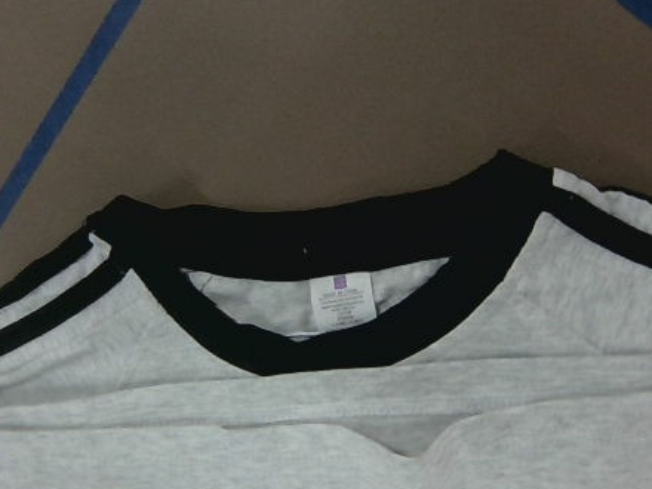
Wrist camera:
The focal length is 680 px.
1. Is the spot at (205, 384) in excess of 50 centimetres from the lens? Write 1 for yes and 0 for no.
0
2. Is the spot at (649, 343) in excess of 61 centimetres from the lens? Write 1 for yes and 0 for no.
0
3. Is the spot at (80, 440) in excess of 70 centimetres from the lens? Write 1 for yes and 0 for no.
0
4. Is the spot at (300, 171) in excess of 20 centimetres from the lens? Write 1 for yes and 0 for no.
1
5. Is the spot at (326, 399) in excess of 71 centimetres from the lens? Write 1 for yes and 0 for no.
0
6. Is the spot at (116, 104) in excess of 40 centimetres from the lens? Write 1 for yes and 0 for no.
0
